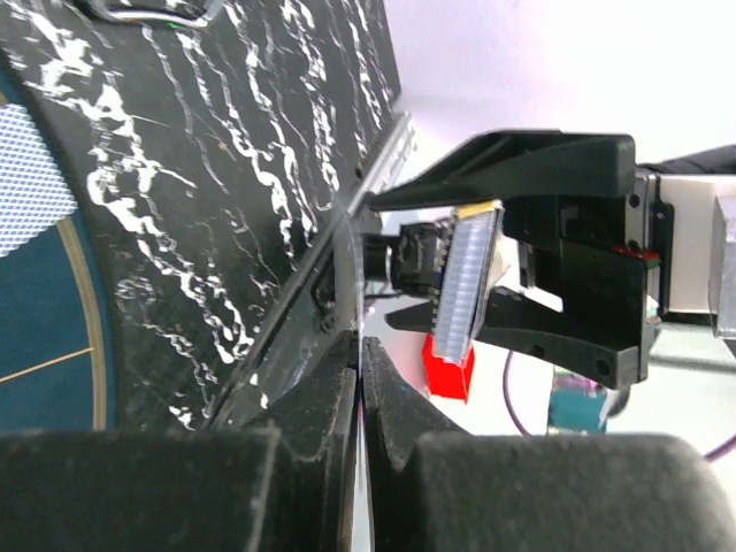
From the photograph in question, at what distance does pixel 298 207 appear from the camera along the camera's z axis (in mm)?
529

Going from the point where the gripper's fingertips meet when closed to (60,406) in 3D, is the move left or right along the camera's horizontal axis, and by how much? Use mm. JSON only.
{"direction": "left", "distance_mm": 180}

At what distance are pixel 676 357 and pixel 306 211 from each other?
307.8 centimetres

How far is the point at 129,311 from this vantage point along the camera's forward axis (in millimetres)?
338

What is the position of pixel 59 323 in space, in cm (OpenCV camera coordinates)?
(-18.0, 2.8, 28.7)

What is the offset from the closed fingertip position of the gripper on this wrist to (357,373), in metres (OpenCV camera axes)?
(0.001, 0.002, -0.042)

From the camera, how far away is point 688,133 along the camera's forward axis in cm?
68.7

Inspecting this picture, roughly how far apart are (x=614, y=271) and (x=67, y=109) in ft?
1.01

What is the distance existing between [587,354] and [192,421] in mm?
314

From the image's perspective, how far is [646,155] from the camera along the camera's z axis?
2.398 feet

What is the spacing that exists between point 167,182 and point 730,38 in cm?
66.0

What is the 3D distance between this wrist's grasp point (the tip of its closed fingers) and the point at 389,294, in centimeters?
47.3

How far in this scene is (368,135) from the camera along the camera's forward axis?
26.75 inches

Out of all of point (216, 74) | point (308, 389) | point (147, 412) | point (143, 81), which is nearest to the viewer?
point (308, 389)

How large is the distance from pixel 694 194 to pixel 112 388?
1.116 feet

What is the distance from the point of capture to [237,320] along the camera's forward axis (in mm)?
449

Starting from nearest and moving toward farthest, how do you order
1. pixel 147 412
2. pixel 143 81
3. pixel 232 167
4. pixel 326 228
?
pixel 143 81
pixel 147 412
pixel 232 167
pixel 326 228

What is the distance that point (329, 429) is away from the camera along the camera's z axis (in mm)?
76

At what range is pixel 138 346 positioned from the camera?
347mm

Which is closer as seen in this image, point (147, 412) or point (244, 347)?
point (147, 412)

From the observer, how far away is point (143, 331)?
1.151 feet

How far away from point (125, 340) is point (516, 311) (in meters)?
0.26

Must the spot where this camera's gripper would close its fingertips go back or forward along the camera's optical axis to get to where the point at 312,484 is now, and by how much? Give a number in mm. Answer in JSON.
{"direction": "back", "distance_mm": 104}

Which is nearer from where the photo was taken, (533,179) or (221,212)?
(533,179)

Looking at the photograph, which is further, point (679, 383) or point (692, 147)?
point (679, 383)

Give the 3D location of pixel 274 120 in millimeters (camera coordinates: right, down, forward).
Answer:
(-90, -149, 476)

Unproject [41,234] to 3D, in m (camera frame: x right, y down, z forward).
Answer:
(-0.181, -0.023, 0.273)
